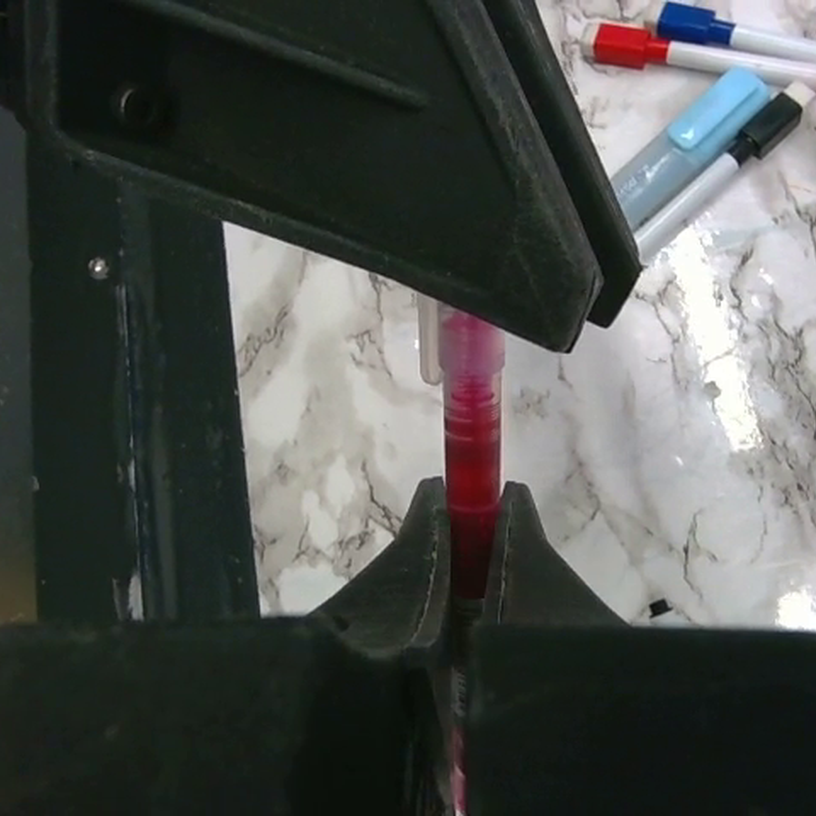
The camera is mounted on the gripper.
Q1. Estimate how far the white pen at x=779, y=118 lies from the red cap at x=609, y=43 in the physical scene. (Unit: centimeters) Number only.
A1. 8.4

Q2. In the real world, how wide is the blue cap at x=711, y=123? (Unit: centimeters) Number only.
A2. 2.0

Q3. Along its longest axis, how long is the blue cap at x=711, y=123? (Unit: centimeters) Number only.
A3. 4.3

